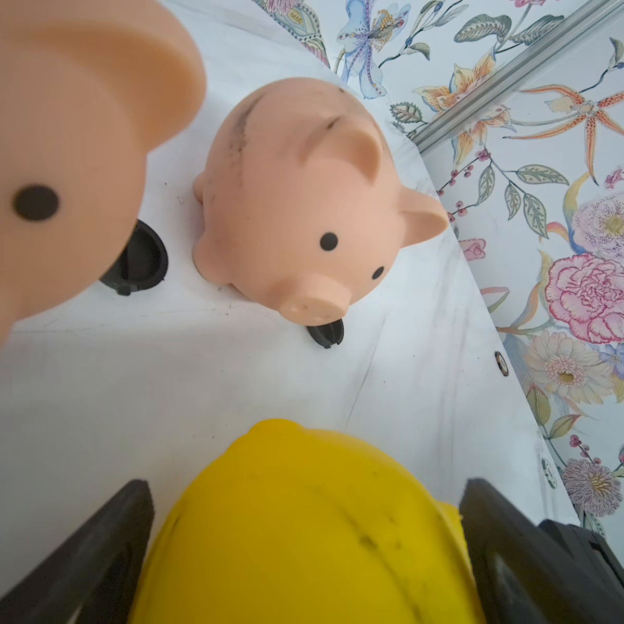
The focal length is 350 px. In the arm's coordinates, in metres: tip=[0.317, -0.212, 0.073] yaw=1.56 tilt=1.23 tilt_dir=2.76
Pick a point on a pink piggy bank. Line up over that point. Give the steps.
Pink piggy bank: at (314, 215)
Spot straight below the gripper: (308, 501)
Gap right in the picture: about -0.006 m
Gap up in the picture: about 0.094 m
Picture right, in the arm's axes = (cos(yaw), sin(yaw)) = (cos(1.56), sin(1.56)) = (0.011, 1.000)
Picture up, in the arm's axes = (-sin(yaw), cos(yaw)) = (-1.000, 0.011)
Move = gap right * picture right + gap up * picture up = -0.006 * (0.011, 1.000) + 0.094 * (-1.000, 0.011) = (-0.094, -0.005) m
Target = tip + move = (0.317, -0.212) + (-0.094, -0.005) = (0.223, -0.217) m
Distance to move = sqrt((-0.094)^2 + (-0.005)^2) = 0.094 m
Already lined up (within 0.02 m)? 0.094 >= 0.02, so no
